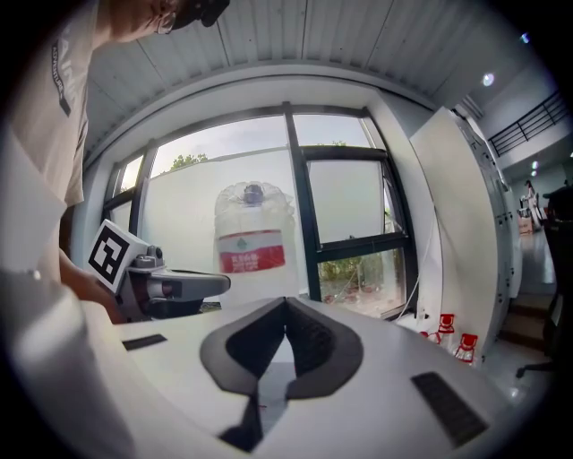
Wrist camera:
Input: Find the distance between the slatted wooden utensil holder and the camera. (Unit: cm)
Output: I can't find the slatted wooden utensil holder in this picture.
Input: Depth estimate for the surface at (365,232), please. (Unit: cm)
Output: 106 cm
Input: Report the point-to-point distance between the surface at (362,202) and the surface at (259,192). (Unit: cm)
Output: 103 cm
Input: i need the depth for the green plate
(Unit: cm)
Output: I can't find the green plate in this picture.
